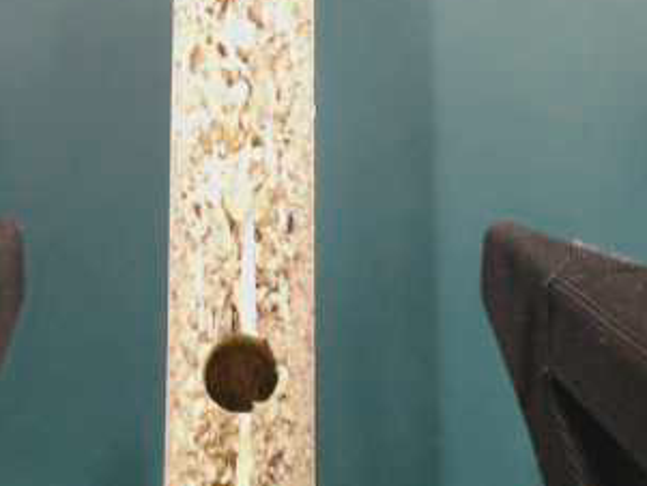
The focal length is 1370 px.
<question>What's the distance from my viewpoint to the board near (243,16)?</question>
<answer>Approximately 0.151m</answer>
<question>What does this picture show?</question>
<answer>It shows the speckled edge of what looks like a particle board with a round hole in it, between two dark gripper fingers and in front of a teal background.</answer>
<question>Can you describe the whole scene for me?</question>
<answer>A pale, speckled board edge runs from the top to the bottom of the view, with a dark round hole in its lower part. Dark gripper fingers reach in from the left and right sides. Behind everything is a plain blue-green background.</answer>
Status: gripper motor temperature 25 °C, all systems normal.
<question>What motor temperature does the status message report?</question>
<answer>25 °C</answer>
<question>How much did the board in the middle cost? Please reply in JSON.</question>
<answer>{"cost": null, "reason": "The price can't be told from the photo."}</answer>
